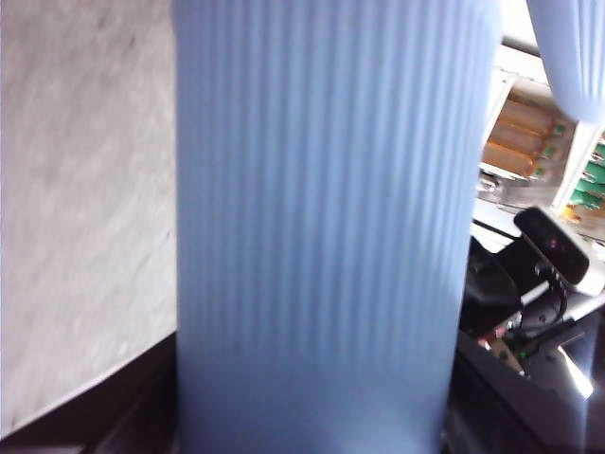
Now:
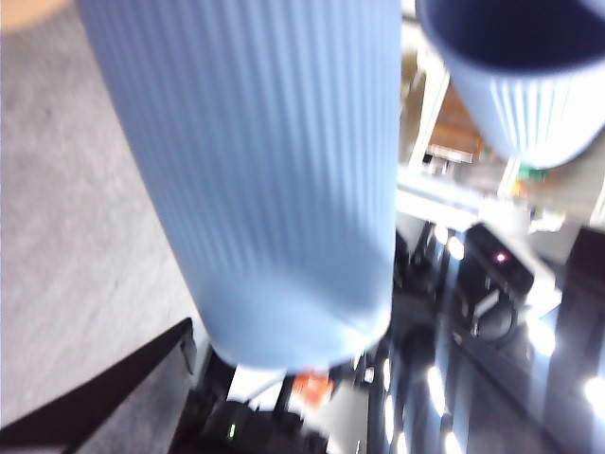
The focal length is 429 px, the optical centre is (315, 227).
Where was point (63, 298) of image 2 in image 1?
[121, 233]
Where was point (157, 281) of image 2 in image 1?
hidden
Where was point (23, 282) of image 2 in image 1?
[88, 206]
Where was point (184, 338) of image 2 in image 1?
on the gripper
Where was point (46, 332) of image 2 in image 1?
[101, 263]
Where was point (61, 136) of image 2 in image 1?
[139, 69]
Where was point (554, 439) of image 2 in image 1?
on the gripper
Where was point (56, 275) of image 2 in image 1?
[117, 208]
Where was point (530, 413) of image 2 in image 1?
on the gripper
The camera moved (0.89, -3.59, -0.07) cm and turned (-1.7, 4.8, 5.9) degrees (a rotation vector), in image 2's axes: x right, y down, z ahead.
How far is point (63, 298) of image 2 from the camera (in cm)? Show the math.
Match in image 1: (121, 233)
Lens distortion: small
Without the rotation = (121, 233) rotated by (1.7, -4.8, -5.9) degrees = (77, 243)
Shift in y = 243 - 298 = -55 px
Pixels from centre = 243 - 227 = 16 px
Depth = (focal length * move down - pixels from centre * move ahead) / shift = (429 * (-3.59) - 16 * (-0.07)) / (-55) = (-1540.11 - (-1.12)) / (-55) = -1538.99 / (-55) = 28.0 cm
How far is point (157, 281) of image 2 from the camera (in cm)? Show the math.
Match in image 1: hidden, so can't triangulate
Depth ≈ 42.1 cm
